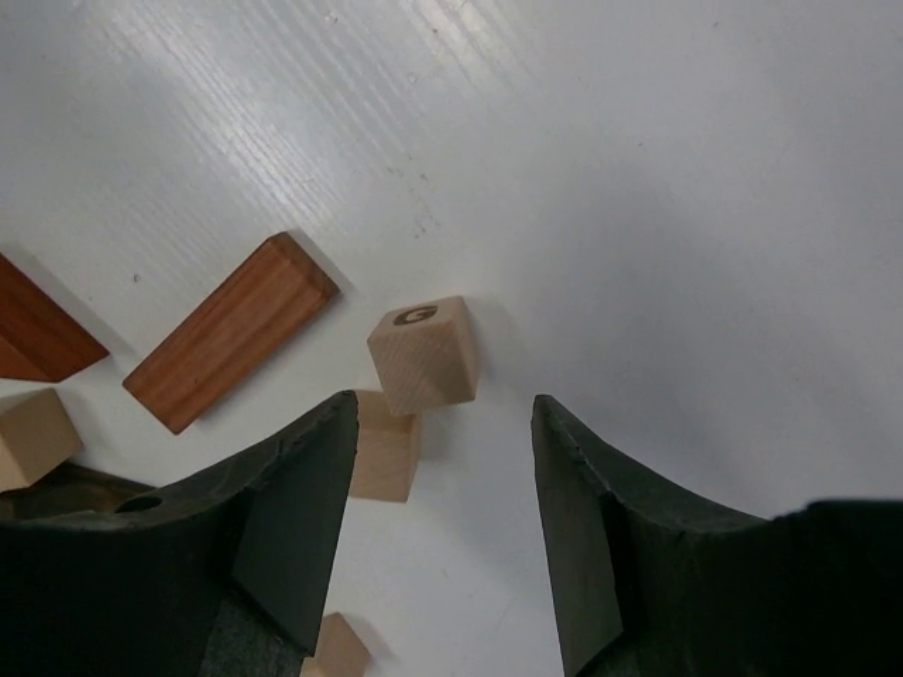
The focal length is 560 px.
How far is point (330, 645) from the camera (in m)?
0.249
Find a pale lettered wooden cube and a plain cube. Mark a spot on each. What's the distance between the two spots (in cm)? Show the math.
Pale lettered wooden cube: pixel (38, 436), depth ≈ 22.2 cm
Plain cube: pixel (387, 459), depth ≈ 19.7 cm
Gap in the image plane ≈ 14.5 cm
Depth gap = 22.2 − 19.7 = 2.5 cm
Straight-line distance = √(gap in the image plane² + depth gap²) = √(14.5² + 2.5²) = 14.7 cm
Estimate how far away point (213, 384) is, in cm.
20.9
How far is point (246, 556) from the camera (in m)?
0.075
